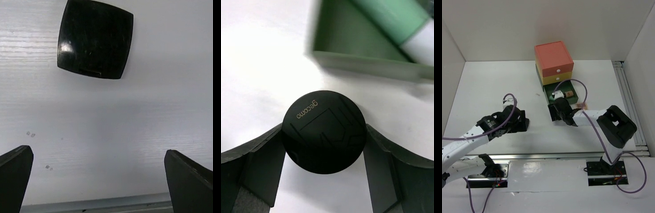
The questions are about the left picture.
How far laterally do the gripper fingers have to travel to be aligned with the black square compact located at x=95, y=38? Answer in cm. left by 0.6
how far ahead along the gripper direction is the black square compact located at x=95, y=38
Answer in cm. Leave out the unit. 12.2
